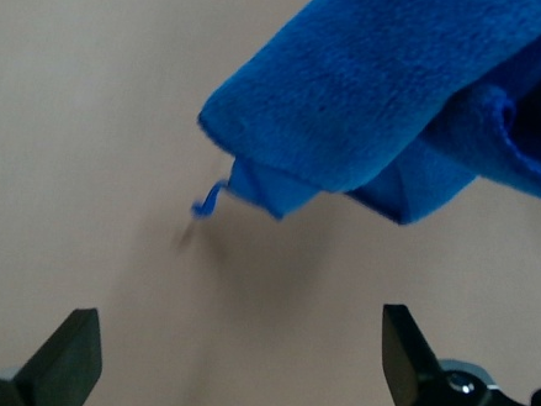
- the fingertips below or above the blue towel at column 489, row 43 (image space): Below.
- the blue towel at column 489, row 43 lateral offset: 0.073 metres to the right.
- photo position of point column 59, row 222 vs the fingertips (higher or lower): Higher.
